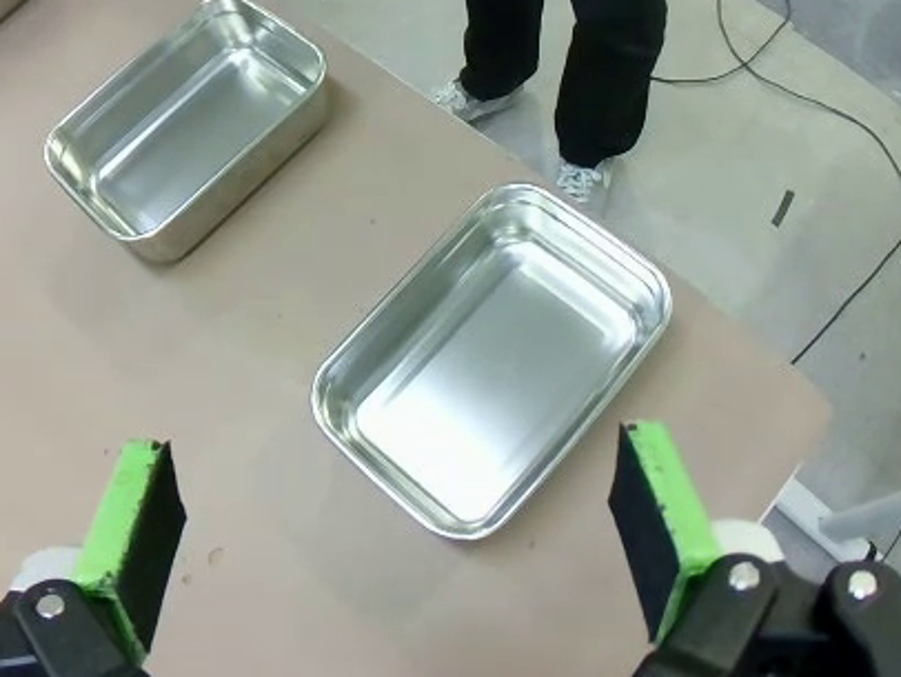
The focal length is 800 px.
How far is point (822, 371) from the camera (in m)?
1.246
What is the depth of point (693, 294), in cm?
46.4
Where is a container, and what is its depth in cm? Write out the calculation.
Pixel: (203, 116)
Opposite edges: (91, 218), (292, 31)
Size in pixels = sqrt((292 - 91)^2 + (218 - 31)^2) = 275 px
Physical size ≈ 19.0 cm
Depth = focal length * physical size / size in pixels = 800 * 19.0 / 275 = 55.3 cm
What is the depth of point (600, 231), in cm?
43.4
